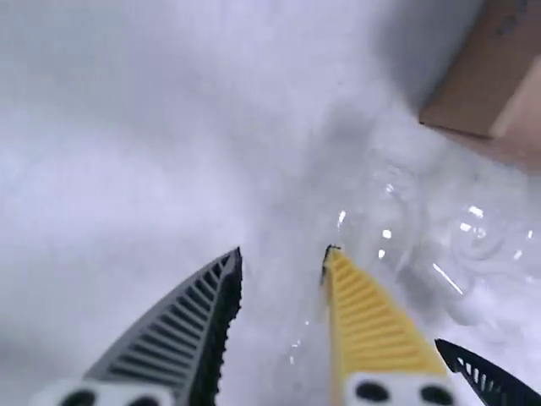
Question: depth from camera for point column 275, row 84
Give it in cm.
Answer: 15.7

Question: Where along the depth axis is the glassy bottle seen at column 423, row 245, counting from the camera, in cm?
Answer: 18.4

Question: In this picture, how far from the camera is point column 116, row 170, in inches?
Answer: 6.4

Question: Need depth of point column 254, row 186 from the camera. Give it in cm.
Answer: 16.9

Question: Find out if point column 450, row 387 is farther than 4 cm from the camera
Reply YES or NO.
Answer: YES.

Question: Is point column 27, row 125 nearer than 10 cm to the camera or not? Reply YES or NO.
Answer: NO.

